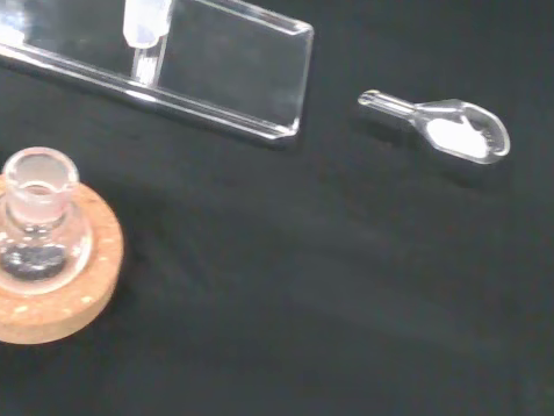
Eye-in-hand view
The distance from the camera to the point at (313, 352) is 0.38 meters.
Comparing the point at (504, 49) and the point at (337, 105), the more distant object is the point at (504, 49).
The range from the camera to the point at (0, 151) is 0.38 meters.
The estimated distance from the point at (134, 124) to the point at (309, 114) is 0.11 meters.
